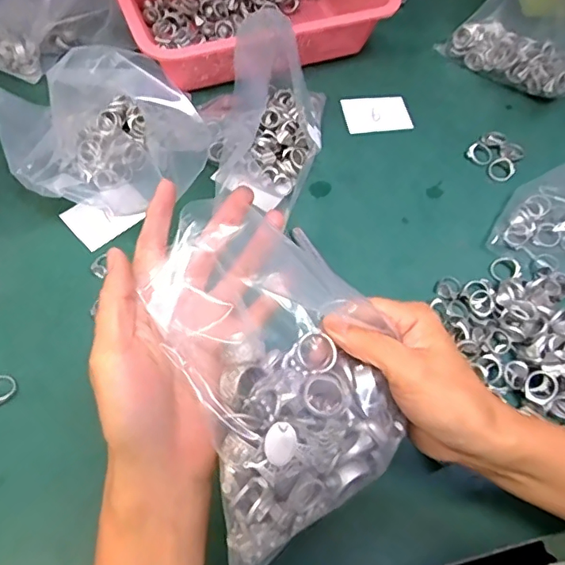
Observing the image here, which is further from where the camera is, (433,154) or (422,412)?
(433,154)

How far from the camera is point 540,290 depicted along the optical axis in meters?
0.493

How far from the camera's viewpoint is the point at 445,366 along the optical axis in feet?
0.942

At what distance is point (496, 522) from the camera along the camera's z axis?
405 mm

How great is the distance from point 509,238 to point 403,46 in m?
0.307

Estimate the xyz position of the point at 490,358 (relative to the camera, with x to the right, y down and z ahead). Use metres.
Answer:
(0.175, 0.063, 0.461)

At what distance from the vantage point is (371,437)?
0.936 ft

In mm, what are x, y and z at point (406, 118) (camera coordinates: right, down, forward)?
(141, -189, 609)

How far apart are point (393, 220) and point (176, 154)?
23.4cm

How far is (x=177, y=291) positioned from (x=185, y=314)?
1.3 centimetres

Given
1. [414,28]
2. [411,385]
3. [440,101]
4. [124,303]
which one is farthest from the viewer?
[414,28]

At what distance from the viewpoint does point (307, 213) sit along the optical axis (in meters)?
0.530

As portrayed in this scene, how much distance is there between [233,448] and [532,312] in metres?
0.322

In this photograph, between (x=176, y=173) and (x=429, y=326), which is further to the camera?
(x=176, y=173)

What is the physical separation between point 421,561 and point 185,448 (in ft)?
0.813

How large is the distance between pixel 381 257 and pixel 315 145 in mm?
141

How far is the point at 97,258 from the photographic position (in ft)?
1.583

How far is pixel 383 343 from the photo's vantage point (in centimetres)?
28.5

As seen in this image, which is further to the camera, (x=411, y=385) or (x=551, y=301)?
(x=551, y=301)

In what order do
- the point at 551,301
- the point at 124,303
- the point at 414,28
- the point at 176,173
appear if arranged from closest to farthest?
the point at 124,303
the point at 551,301
the point at 176,173
the point at 414,28

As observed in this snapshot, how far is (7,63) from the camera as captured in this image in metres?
0.588

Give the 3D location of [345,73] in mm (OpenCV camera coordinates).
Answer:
(77, -256, 641)

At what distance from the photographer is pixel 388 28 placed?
0.700 meters
